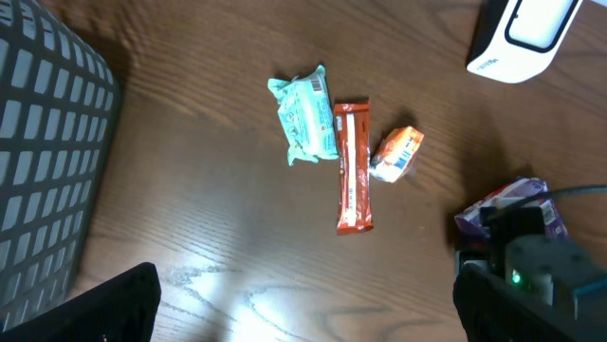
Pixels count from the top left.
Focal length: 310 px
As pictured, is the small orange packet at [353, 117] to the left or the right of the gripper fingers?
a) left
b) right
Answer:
b
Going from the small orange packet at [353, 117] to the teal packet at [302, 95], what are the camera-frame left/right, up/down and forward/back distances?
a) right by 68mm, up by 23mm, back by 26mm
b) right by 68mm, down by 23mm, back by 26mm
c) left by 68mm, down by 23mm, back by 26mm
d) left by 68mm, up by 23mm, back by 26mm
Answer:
d
